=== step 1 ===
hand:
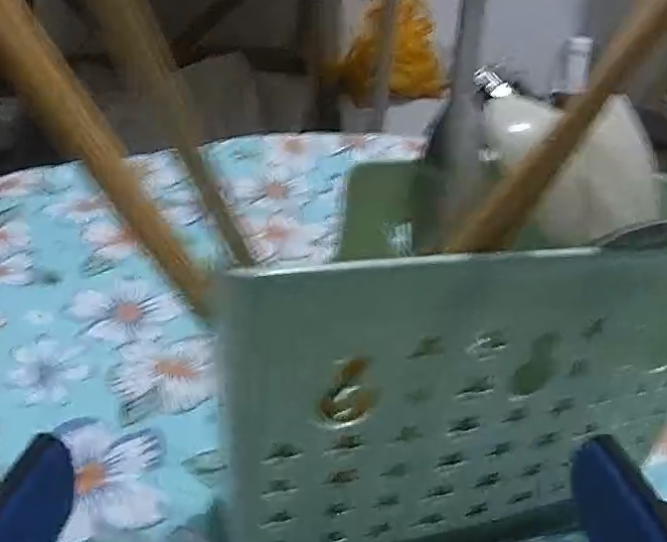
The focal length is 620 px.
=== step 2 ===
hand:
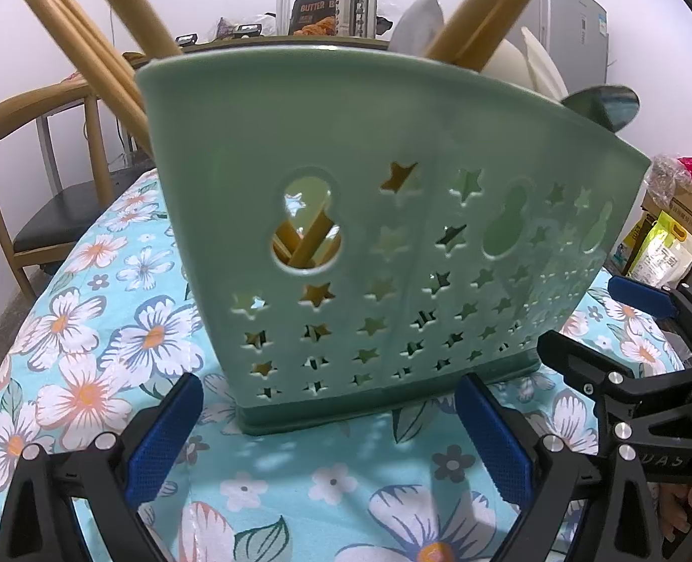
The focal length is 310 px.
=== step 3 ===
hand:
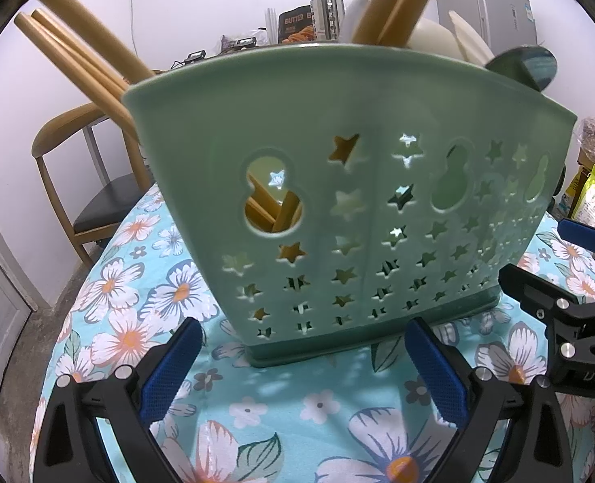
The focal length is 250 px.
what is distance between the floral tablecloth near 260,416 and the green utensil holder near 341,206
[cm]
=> 10.7 centimeters
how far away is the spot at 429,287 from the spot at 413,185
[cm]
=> 5.9 centimeters
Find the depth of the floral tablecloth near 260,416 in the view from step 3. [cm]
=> 10.1 centimeters
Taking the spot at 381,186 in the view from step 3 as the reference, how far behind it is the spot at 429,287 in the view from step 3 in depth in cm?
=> 3.6 centimeters
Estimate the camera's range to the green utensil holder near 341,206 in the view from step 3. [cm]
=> 7.1 centimeters
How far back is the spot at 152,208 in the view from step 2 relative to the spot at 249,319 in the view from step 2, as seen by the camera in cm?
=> 21.5 centimeters
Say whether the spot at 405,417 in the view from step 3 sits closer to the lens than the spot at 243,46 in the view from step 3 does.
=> yes
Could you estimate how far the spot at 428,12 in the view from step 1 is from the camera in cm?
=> 182.8 centimeters
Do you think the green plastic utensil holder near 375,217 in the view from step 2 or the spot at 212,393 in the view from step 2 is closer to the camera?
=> the green plastic utensil holder near 375,217 in the view from step 2
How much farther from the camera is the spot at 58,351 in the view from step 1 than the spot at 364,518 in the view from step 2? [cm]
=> 21.6 centimeters
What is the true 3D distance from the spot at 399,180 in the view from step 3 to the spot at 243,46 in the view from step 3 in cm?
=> 119.5 centimeters
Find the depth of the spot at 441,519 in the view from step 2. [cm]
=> 9.3 centimeters
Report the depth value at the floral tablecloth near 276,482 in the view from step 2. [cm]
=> 10.4 centimeters
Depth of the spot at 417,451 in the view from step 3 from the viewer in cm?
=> 7.5 centimeters
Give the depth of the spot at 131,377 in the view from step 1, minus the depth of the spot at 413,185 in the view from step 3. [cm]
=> 23.4 centimeters
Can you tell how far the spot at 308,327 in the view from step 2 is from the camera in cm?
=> 9.0 centimeters
